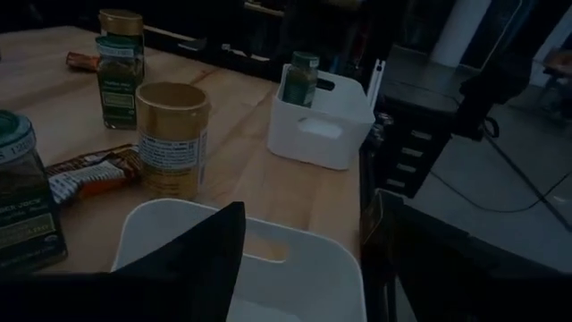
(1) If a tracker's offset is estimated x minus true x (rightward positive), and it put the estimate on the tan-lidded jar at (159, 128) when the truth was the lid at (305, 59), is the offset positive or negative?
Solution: negative
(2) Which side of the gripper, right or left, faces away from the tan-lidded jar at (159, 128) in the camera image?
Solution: right
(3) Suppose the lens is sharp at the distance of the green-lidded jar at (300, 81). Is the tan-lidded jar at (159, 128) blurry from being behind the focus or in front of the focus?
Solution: in front of the focus
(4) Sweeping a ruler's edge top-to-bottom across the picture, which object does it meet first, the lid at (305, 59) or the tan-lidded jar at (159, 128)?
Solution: the lid
